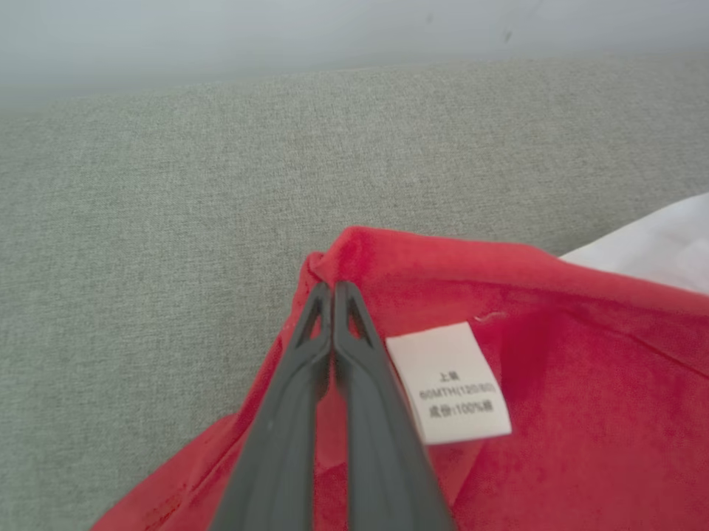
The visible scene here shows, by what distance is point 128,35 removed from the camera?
29.0cm

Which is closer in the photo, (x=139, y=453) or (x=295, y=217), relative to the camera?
(x=139, y=453)

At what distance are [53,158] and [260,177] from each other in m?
0.118

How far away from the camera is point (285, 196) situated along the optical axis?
175mm

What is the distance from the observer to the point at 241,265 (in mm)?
157

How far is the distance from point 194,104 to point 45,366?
0.157 metres

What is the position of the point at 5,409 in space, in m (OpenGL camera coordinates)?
(-0.137, -0.057, -0.128)

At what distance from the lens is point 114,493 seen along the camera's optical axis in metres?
0.120

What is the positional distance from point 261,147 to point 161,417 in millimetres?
135

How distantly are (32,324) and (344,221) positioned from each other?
0.143 meters

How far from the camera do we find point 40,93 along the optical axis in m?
0.325

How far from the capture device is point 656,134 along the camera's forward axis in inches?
7.98

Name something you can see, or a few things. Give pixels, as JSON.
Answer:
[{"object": "care label", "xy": [448, 384]}]

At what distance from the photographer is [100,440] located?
12.6 cm

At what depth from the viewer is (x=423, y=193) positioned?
7.16 inches

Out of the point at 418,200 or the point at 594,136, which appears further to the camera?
the point at 594,136

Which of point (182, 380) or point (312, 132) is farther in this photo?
point (312, 132)

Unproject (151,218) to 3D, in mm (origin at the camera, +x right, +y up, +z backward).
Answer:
(-97, 22, -165)
